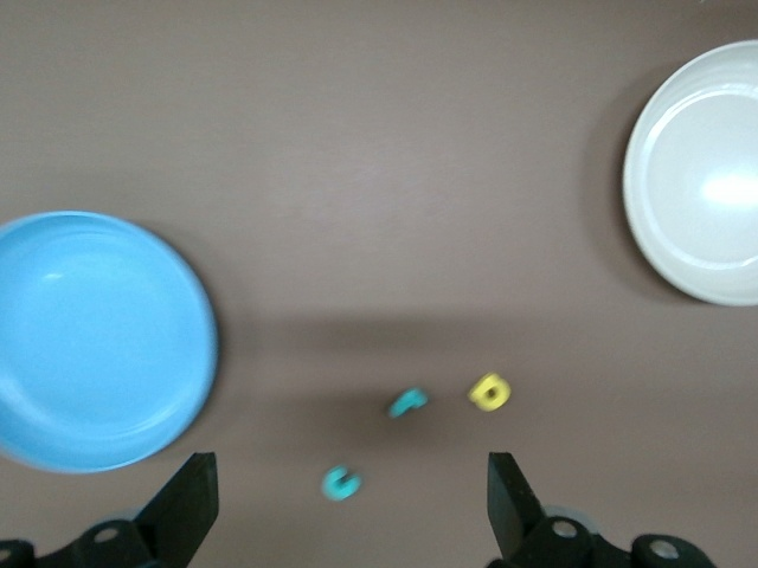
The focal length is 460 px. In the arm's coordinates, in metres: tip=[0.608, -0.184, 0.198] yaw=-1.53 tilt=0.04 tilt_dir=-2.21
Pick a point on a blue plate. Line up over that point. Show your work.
Blue plate: at (94, 342)
Going straight down, the gripper lands at: (362, 337)
Error right in the image ≈ -0.210 m
Error up in the image ≈ 0.002 m
Image right, in the arm's axes = (cos(yaw), sin(yaw)) = (cos(-1.53), sin(-1.53)) = (0.041, -0.999)
Image up, in the arm's axes = (-sin(yaw), cos(yaw)) = (0.999, 0.041)
Move = error right × image right + error up × image up = -0.210 × (0.041, -0.999) + 0.002 × (0.999, 0.041) = (-0.007, 0.210) m
Goal = tip + move = (0.608, -0.184) + (-0.007, 0.210) = (0.601, 0.026) m
Length of the move = √((-0.007)² + 0.210²) = 0.210 m
Lined up already (within 0.02 m)? 0.210 ≥ 0.02, so no
